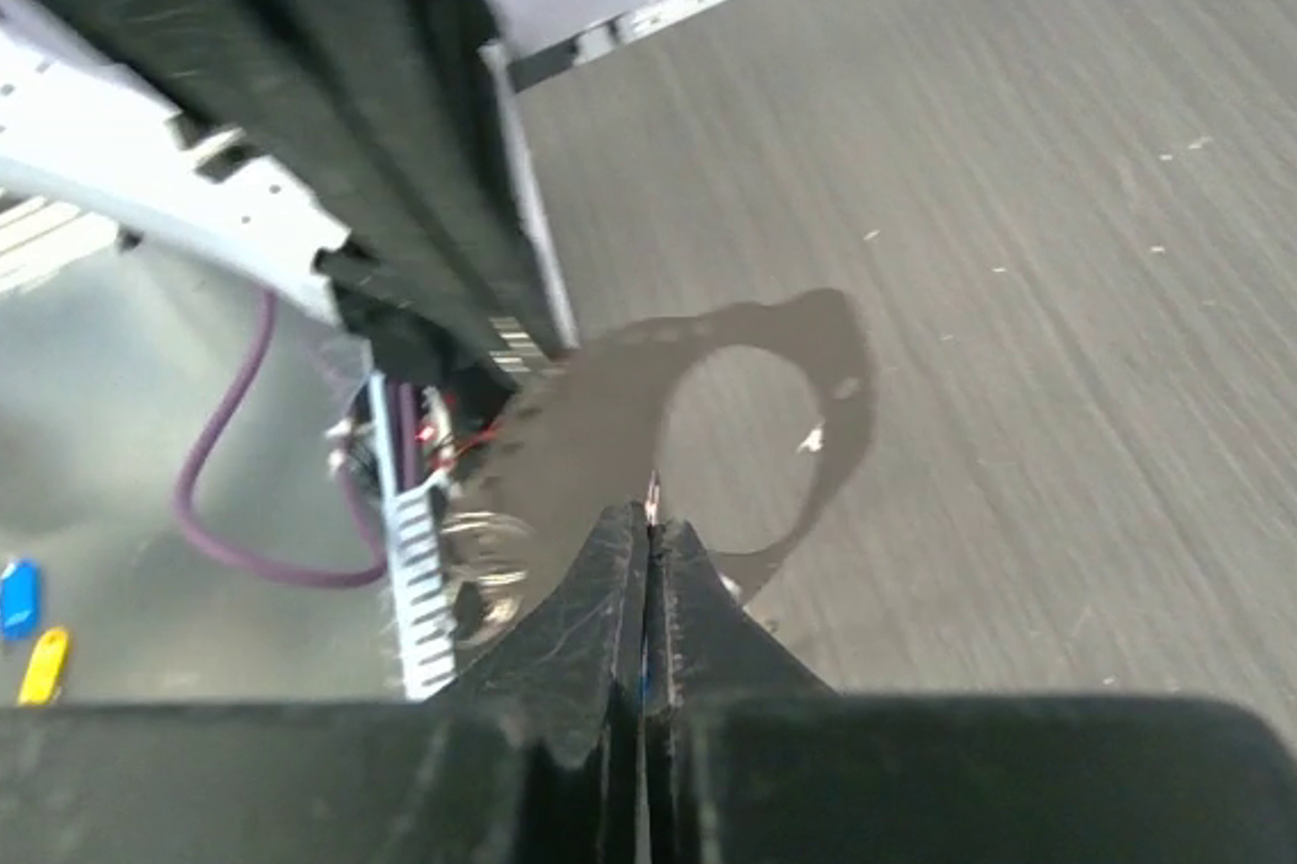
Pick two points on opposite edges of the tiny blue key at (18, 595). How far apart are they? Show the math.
Actual size ≈ 4.8 cm
Edge pixels: (18, 559), (18, 639)
Apparent size = 639 − 559 = 80 px
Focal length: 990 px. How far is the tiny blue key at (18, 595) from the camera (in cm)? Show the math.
Distance = focal length × actual size / apparent size = 990 × 4.8 / 80 = 59.4 cm
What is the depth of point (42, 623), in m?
0.570
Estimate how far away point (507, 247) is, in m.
0.183
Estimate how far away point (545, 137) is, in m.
0.628
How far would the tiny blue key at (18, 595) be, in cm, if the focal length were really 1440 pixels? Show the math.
Distance = focal length × actual size / apparent size = 1440 × 4.8 / 80 = 86.4 cm
